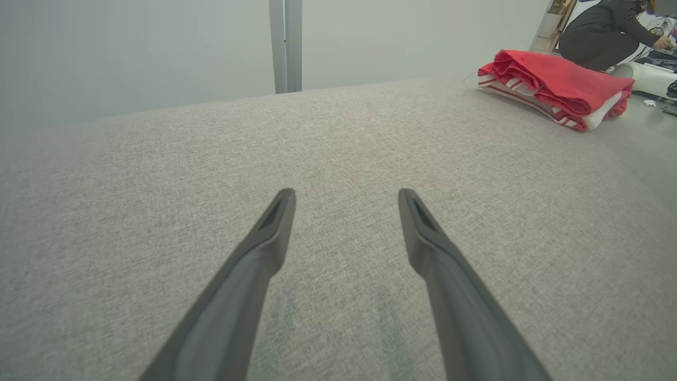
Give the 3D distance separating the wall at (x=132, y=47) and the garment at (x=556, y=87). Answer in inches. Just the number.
26.8
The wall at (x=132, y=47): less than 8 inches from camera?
no
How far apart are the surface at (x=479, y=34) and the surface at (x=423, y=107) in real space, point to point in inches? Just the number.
31.5
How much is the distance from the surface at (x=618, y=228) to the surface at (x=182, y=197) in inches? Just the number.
12.5
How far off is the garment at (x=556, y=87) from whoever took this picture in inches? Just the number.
12.5
